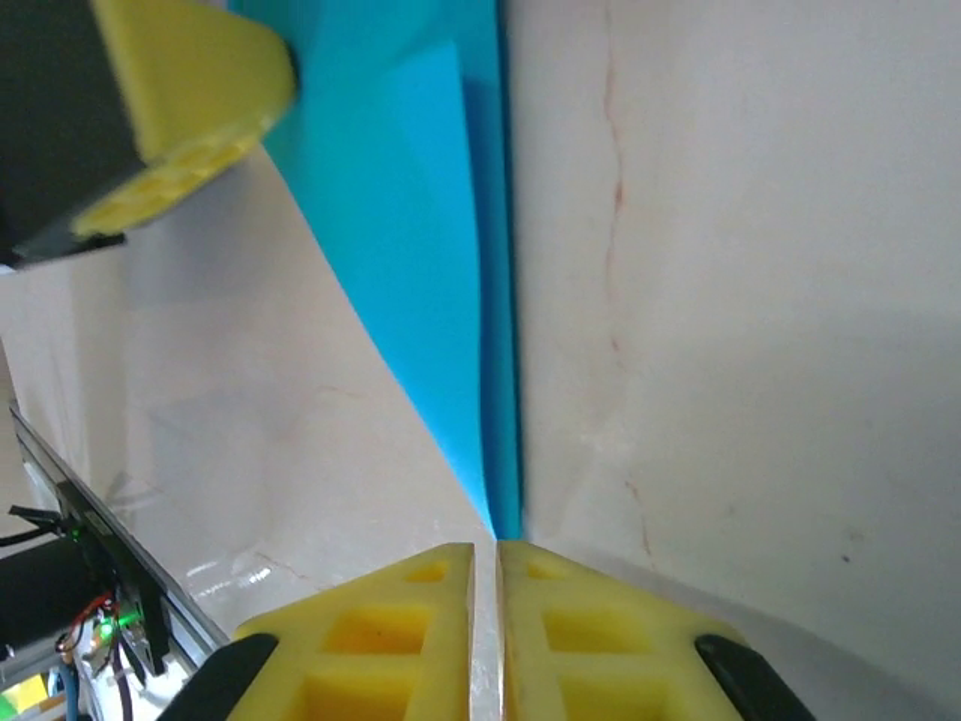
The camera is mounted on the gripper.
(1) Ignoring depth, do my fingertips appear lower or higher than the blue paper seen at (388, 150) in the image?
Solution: lower
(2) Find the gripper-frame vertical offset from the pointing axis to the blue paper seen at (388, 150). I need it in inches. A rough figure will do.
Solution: up 2
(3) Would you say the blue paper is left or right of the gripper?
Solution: left
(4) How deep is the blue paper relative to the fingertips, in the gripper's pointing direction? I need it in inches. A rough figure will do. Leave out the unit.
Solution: 2
